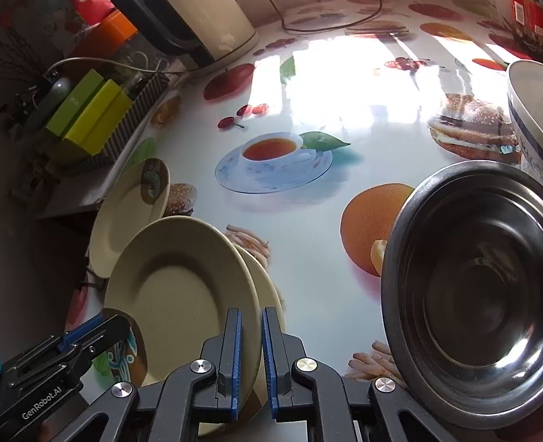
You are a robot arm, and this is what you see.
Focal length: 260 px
please estimate depth for the table @ 331,258
Use centimeters.
Answer: About 15.6 cm.
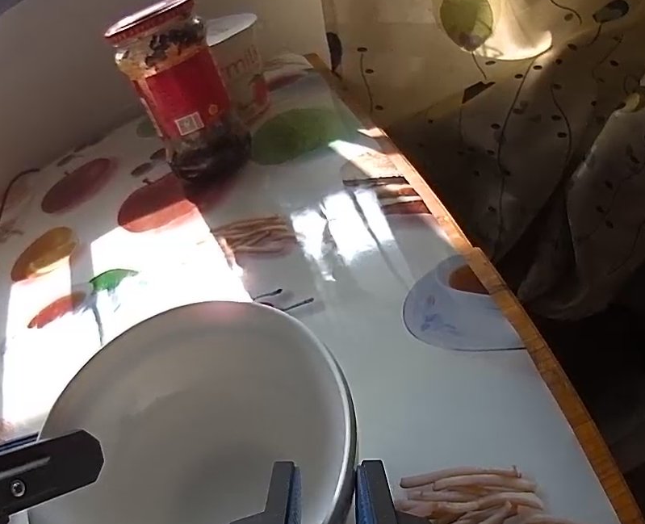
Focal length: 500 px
please estimate depth for the red-lidded jar @ 181,86
Use centimeters.
Answer: About 31.1 cm.
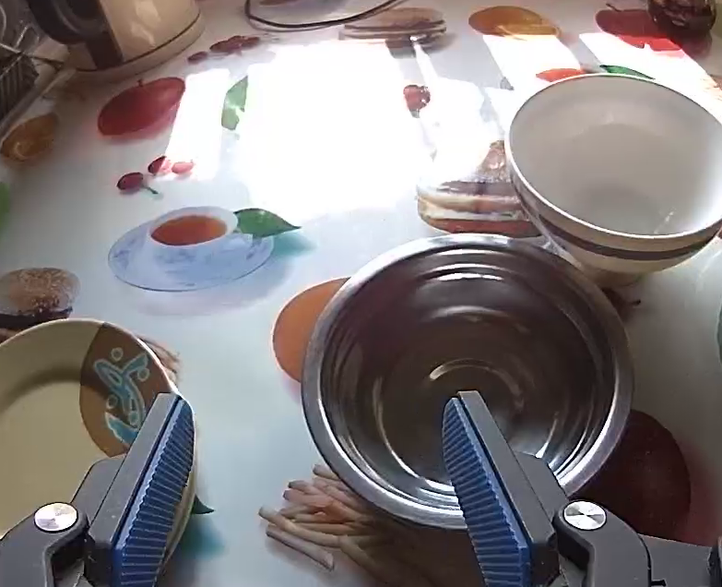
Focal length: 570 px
please estimate depth for the steel bowl @ 467,375
Use centimeters.
Answer: About 25.1 cm.
